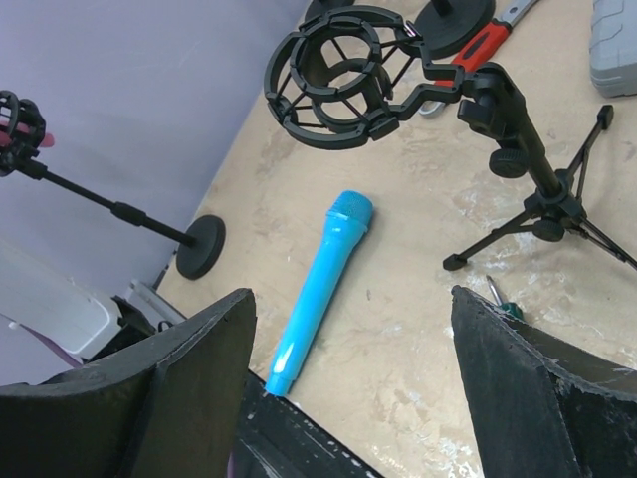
deeper object, the point at (626,284) vs the point at (169,305): point at (169,305)
farther from viewpoint the point at (409,305) vs the point at (487,342): point at (409,305)
the point at (169,305) distance from the point at (465,458) (millimeters): 536
spatial distance the point at (576,190) to the point at (626,284) (millimeters): 87
the point at (465,458) observed depth (millimeters): 329
